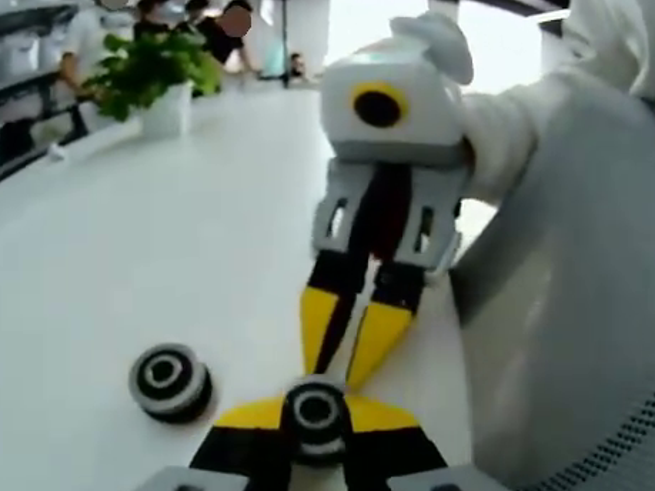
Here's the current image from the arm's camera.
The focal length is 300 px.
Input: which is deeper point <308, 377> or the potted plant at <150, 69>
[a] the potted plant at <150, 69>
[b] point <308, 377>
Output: [a]
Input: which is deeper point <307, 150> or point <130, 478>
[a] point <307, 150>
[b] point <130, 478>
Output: [a]
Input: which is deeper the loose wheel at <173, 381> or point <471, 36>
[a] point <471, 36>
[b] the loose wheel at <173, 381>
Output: [a]
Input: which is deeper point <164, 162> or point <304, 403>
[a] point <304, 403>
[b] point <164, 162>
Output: [b]
